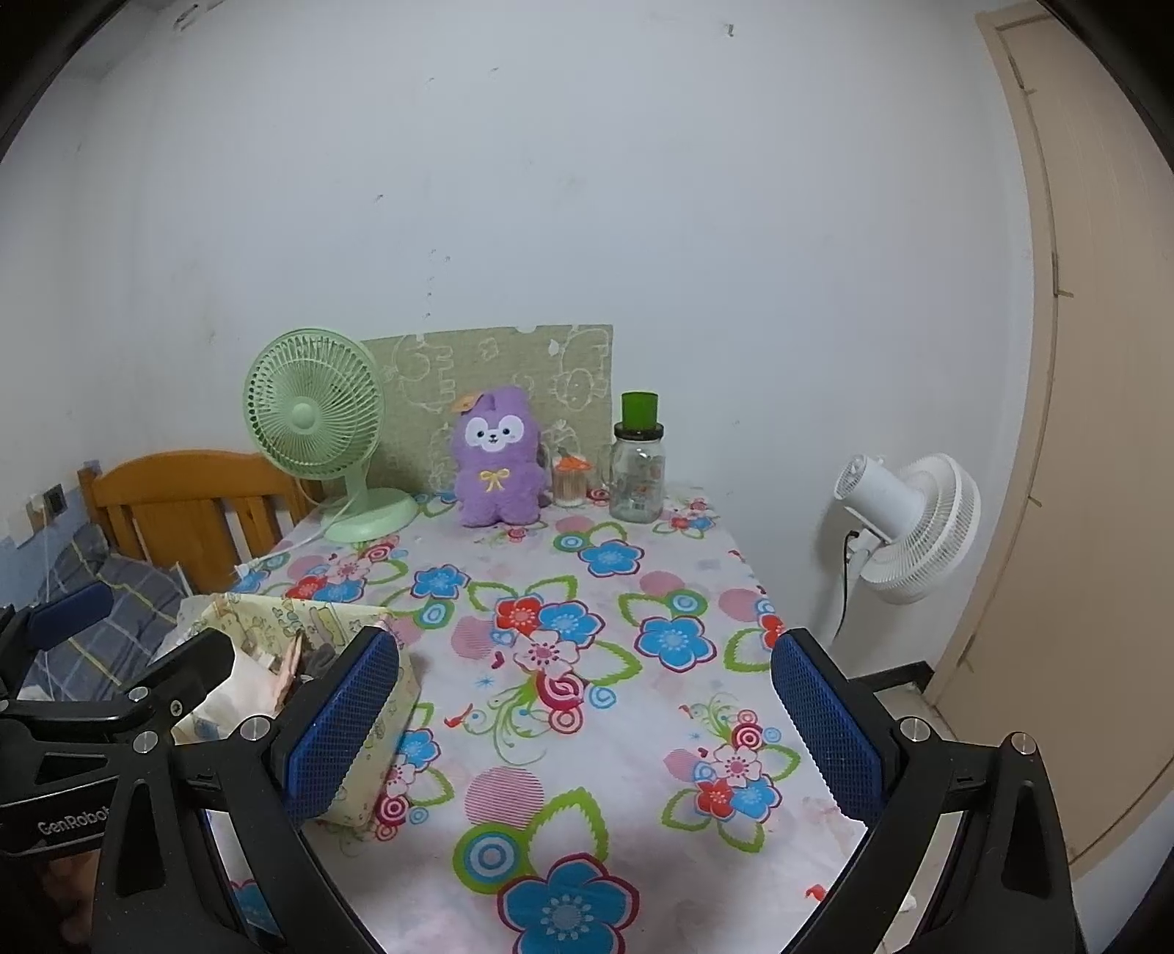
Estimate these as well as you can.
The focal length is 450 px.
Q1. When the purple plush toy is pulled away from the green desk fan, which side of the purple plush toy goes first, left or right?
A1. right

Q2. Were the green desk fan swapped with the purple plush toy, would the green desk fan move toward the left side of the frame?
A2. no

